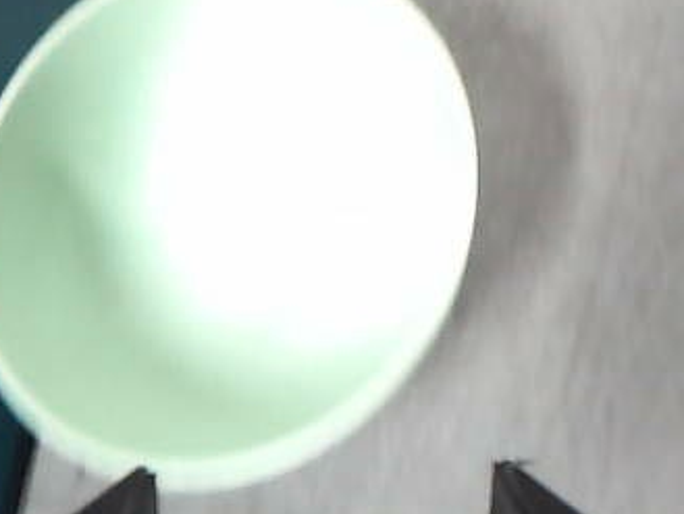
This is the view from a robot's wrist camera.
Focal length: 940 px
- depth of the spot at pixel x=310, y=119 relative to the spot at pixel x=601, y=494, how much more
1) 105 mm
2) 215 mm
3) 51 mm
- 3) 51 mm
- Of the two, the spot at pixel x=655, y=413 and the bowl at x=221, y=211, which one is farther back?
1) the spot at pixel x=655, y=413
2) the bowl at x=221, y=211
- 2) the bowl at x=221, y=211
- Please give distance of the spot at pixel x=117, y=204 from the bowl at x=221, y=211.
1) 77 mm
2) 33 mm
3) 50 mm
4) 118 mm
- 2) 33 mm
